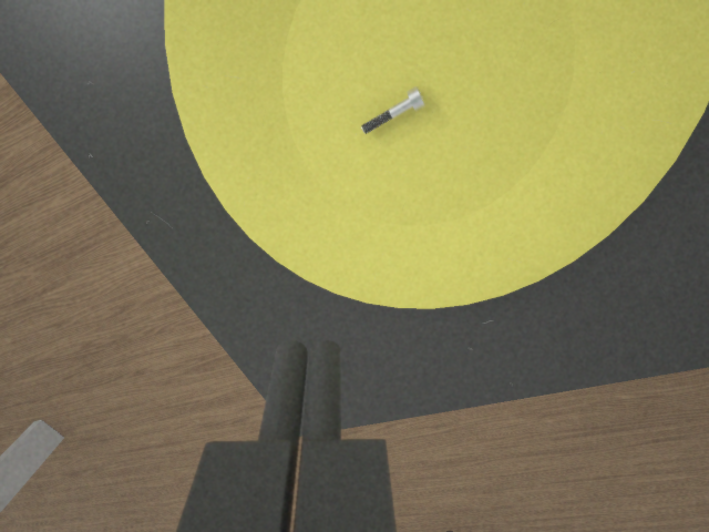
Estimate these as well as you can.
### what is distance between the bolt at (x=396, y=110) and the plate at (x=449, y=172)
4.9 cm.

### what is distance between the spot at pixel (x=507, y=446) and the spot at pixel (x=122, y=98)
177.5 cm.

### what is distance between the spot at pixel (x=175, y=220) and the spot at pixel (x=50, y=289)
150.9 cm.

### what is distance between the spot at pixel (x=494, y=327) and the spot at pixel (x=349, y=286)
12.0 cm.

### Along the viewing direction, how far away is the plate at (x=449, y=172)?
21.6 cm.

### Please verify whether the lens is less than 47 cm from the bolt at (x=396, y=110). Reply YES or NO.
YES.

